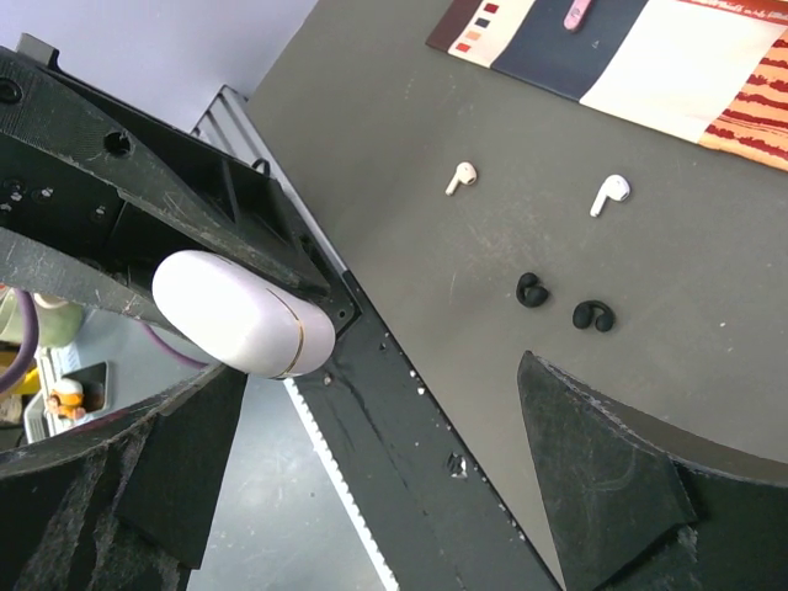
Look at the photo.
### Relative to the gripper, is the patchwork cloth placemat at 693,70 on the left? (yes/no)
no

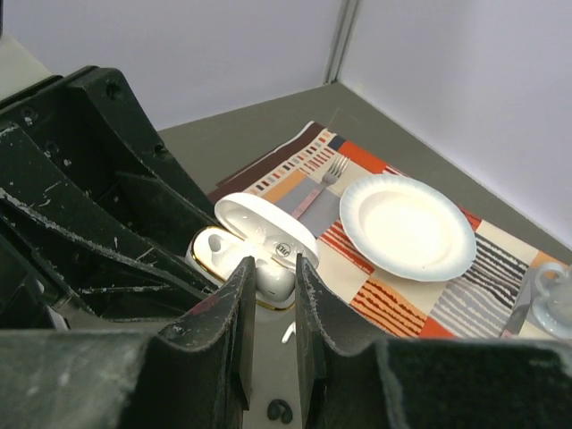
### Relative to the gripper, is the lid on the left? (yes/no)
yes

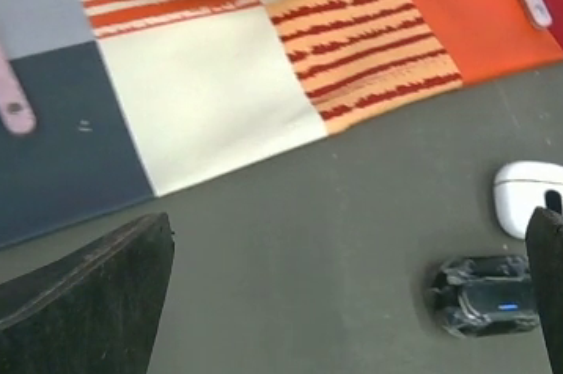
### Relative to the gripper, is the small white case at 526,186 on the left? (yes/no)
no

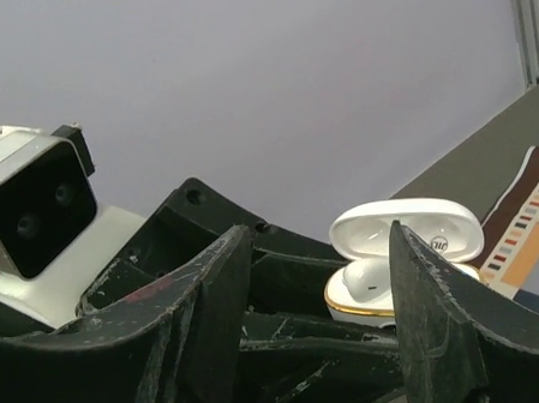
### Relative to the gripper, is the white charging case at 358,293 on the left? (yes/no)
no

